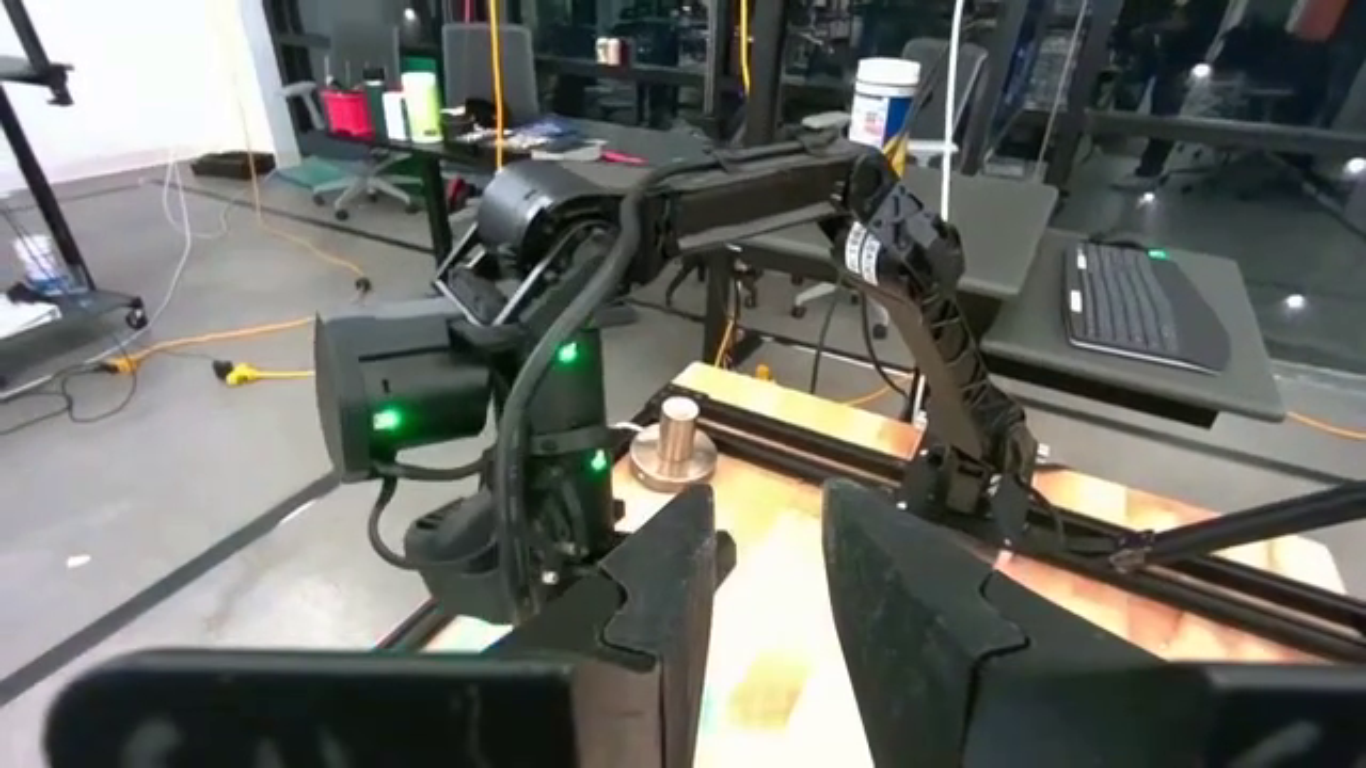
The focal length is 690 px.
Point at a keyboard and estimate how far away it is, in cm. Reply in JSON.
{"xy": [1140, 316], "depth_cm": 101.3}
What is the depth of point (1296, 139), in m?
2.898
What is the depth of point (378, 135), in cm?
247.9
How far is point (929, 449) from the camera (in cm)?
76.6
